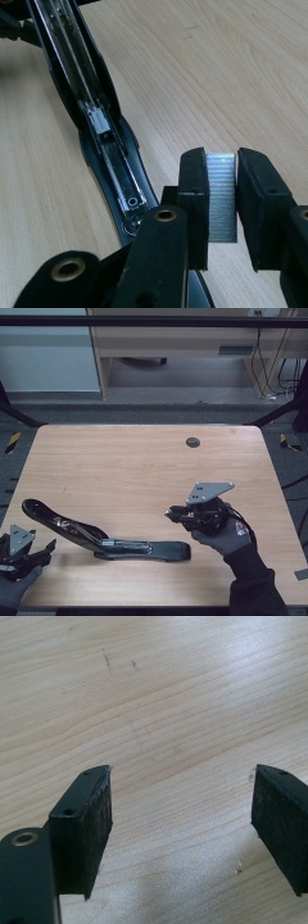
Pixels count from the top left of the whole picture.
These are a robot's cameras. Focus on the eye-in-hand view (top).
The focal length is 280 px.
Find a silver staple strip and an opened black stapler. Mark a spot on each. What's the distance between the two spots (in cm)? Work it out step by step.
Silver staple strip: pixel (221, 195), depth: about 9.9 cm
Opened black stapler: pixel (108, 154), depth: about 23.6 cm
Offset across the image: about 8.5 cm
Depth offset = 23.6 - 9.9 = 13.7 cm
Distance = sqrt(offset across the image^2 + depth offset^2) = sqrt(8.5^2 + 13.7^2) = 16.1 cm
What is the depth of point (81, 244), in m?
0.231
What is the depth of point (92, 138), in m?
0.249
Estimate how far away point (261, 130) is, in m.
0.303
